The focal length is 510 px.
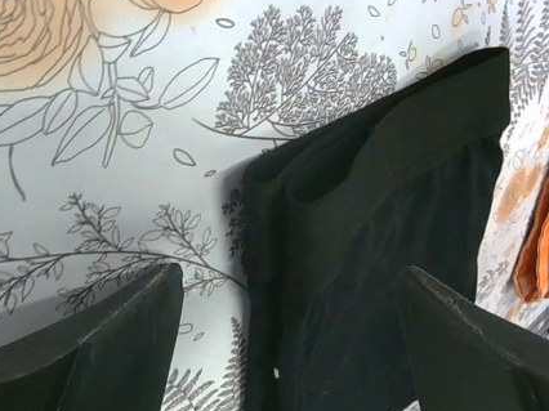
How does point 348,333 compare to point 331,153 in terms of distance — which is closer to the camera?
point 331,153

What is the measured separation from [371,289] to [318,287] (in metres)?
0.073

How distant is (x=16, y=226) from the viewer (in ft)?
0.372

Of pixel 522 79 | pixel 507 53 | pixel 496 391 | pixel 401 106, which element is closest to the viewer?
pixel 496 391

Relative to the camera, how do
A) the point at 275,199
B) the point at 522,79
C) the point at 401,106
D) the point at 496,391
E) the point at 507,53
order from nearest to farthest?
the point at 496,391 → the point at 275,199 → the point at 401,106 → the point at 507,53 → the point at 522,79

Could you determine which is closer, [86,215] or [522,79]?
[86,215]

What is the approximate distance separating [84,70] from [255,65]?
2.00 inches

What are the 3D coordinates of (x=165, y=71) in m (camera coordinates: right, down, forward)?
(-0.027, -0.033, 0.126)

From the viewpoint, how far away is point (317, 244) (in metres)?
0.154

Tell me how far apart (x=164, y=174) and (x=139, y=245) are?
2.1 cm

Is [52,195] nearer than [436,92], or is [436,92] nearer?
[52,195]

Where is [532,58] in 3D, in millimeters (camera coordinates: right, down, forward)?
(158, -90, 302)

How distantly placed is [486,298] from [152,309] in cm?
38.6

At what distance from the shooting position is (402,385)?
311 mm

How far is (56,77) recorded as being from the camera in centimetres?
10.8

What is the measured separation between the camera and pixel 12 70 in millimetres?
101

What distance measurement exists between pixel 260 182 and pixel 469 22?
14.3cm

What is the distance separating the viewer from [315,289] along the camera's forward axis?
0.536ft

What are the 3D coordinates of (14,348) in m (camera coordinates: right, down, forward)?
(-0.044, 0.024, 0.085)

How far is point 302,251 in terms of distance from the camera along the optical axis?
15.3cm

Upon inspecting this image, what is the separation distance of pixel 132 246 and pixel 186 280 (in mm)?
26

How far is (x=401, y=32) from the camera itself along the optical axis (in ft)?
0.630

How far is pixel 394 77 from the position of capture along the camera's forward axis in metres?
0.201
